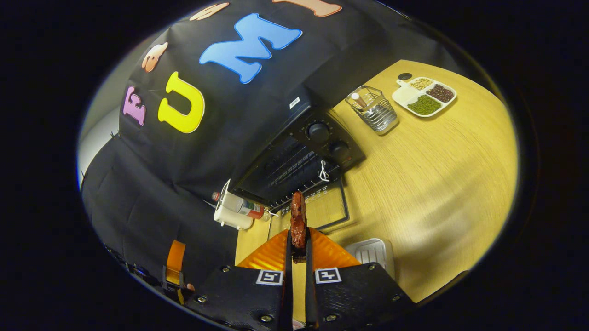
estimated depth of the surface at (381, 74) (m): 0.38
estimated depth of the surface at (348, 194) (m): 0.30
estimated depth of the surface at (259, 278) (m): 0.06
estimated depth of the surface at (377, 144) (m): 0.29
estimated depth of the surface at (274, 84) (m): 0.47
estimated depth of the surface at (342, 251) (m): 0.09
